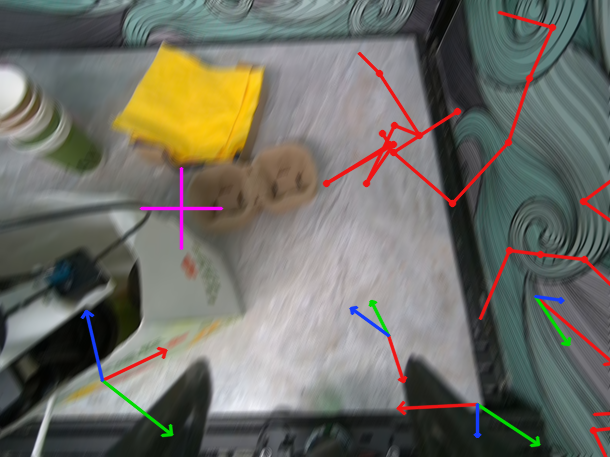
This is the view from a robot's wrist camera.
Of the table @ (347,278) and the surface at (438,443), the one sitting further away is the table @ (347,278).
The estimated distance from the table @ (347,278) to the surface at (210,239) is 25 centimetres.
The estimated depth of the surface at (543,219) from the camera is 38 centimetres.
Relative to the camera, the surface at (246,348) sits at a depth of 43 centimetres.
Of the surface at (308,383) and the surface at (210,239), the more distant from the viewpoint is the surface at (210,239).
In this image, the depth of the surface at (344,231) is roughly 48 centimetres.
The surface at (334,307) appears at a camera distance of 44 centimetres.
